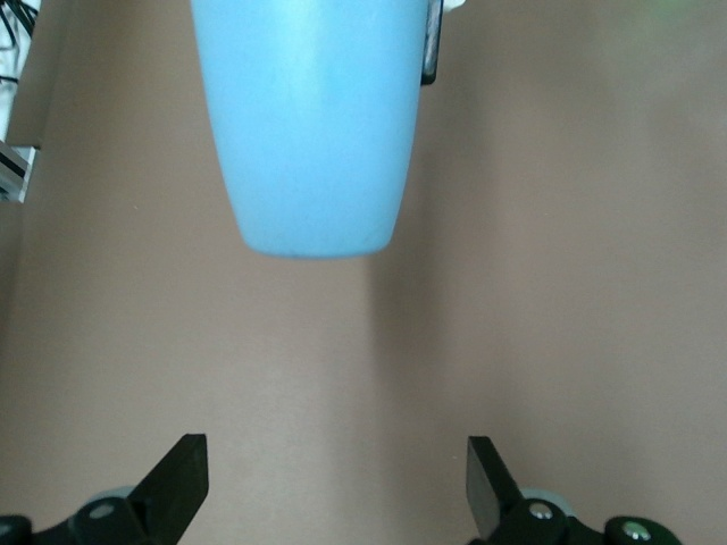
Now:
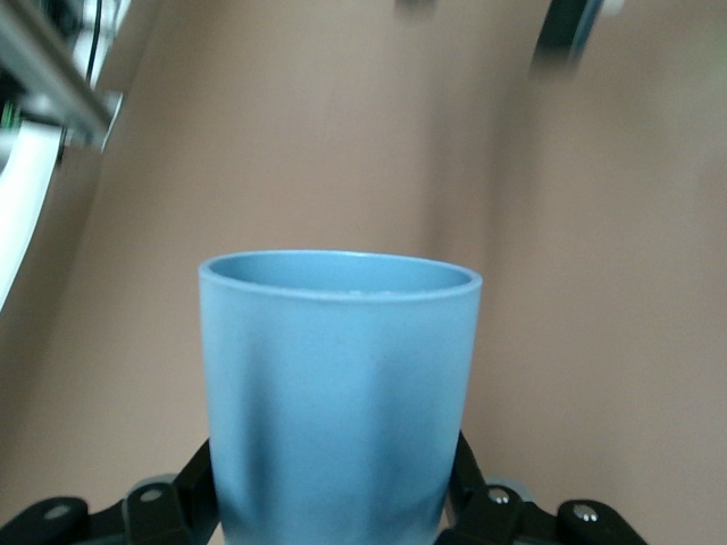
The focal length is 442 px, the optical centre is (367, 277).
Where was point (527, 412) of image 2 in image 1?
[518, 399]
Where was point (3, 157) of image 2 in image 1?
out of view
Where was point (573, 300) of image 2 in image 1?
[543, 272]
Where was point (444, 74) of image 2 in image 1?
hidden
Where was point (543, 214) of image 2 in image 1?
[497, 190]
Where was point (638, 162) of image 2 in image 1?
[583, 122]
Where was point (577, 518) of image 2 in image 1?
on the gripper
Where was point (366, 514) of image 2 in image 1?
moved
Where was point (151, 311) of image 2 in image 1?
[99, 368]
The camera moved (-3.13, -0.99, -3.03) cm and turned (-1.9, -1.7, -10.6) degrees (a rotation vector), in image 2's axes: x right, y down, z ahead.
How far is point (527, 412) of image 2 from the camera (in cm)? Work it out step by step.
In image 1: (518, 399)
Lens distortion: small
Without the rotation = (518, 399) rotated by (1.9, 1.7, 10.6) degrees = (507, 411)
Shift in x = 507 - 527 = -20 px
Pixels from centre = 507 - 367 = 140 px
Depth = (focal length · move right - pixels from centre · move ahead) / shift = (442 · (-3.13) - 140 · (-3.03)) / (-20) = (-1383.46 - (-424.2)) / (-20) = -959.26 / (-20) = 48.0 cm
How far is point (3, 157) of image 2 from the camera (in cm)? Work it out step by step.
In image 1: out of view, so can't triangulate
Depth by eye ≈ 50.4 cm
